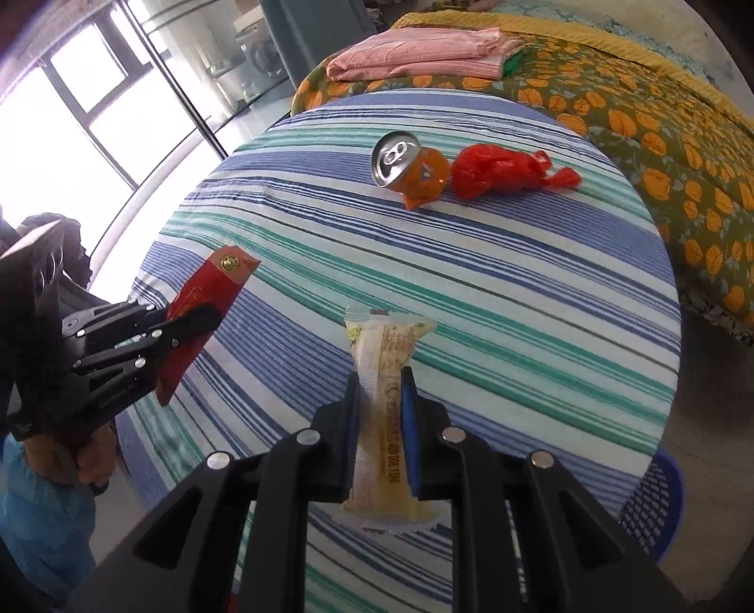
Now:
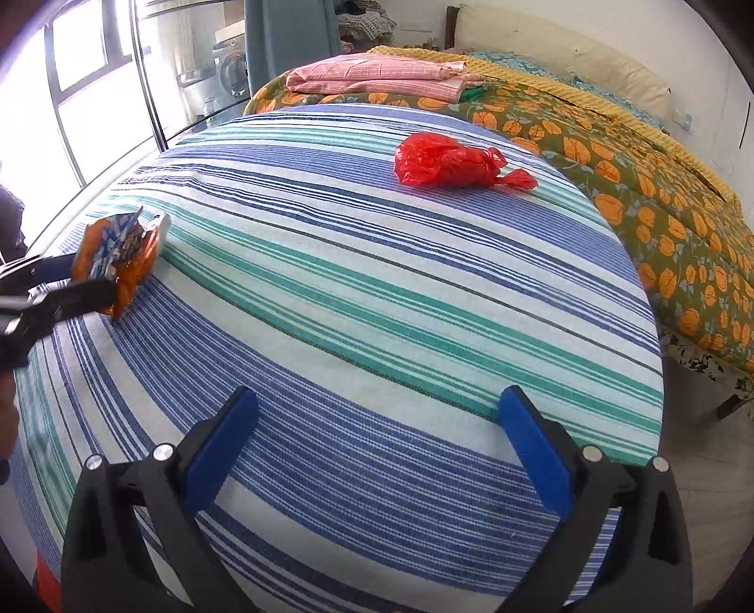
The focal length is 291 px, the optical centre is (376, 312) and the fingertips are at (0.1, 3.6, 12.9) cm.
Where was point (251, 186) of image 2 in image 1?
[325, 204]
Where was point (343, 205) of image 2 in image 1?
[412, 223]
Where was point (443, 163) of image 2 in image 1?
[495, 176]
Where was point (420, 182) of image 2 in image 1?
[475, 195]
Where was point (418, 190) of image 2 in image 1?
[475, 201]
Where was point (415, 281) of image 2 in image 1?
[480, 298]
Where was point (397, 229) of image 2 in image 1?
[461, 246]
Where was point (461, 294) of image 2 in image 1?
[511, 306]
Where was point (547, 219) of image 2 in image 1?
[591, 220]
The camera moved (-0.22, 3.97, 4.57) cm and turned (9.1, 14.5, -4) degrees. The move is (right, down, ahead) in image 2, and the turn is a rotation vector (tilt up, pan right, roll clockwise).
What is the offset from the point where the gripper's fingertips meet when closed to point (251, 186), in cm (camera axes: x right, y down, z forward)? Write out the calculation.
Match in image 1: (325, 204)
Lens distortion: too large to triangulate
Depth by eye ≈ 22.0 cm
Right of the camera ≈ -11.0 cm
Down from the camera ≈ -11.0 cm
From the fingertips = (right, down, depth) - fingertips = (-11.0, -11.0, 22.0) - (0.1, 3.6, 12.9) = (-11.1, -14.6, 9.1) cm
Would closing now pinch that exact spot? no
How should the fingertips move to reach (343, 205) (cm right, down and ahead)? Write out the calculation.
Match in image 1: (412, 223)
Lens distortion: small
With the camera's turn undone = (412, 223) rotated by (-9.1, -14.5, 4) degrees = (342, 272)
Parallax in y = 272 - 205 = 67 px
Pixels from centre = 272 - 312 = -40 px
Depth = (focal length · move down - pixels from centre · move ahead) / parallax = (291 · 3.97 - (-40) · 4.57) / 67 = (1155.27 - (-182.8)) / 67 = 1338.07 / 67 = 20.0 cm
Right of the camera ≈ -2.4 cm
Down from the camera ≈ -7.7 cm
From the fingertips = (right, down, depth) - fingertips = (-2.4, -7.7, 20.0) - (0.1, 3.6, 12.9) = (-2.5, -11.3, 7.1) cm
Would closing now pinch that exact spot? no
